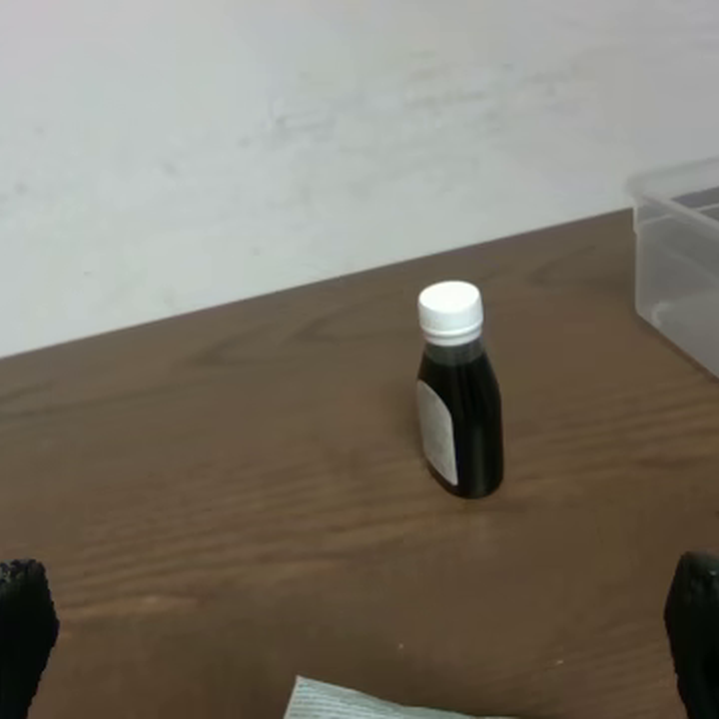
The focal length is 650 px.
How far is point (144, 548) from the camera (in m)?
0.35
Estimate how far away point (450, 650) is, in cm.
27.2
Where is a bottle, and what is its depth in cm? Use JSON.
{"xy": [456, 388], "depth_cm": 31.3}
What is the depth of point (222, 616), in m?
0.31
